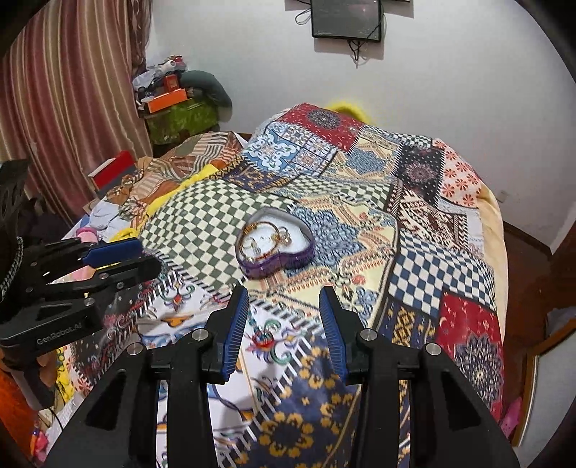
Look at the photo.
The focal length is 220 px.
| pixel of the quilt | (x=413, y=223) |
